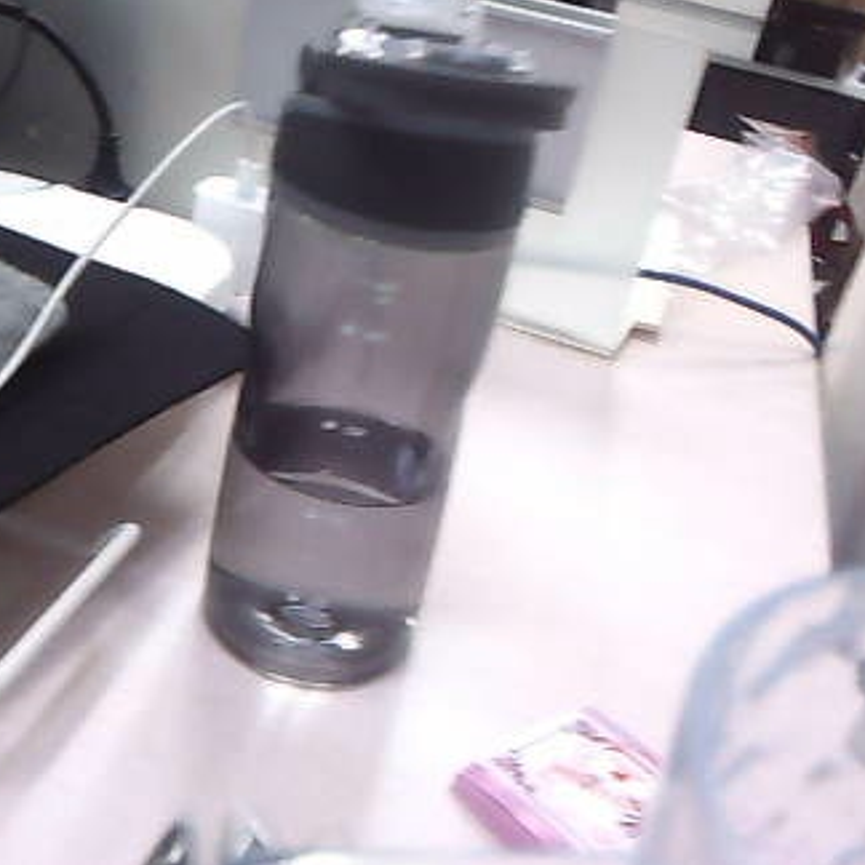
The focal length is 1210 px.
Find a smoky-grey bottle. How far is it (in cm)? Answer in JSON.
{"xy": [409, 129], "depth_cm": 29.5}
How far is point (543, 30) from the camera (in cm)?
58.7
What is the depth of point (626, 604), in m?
0.439
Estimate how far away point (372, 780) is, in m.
0.341
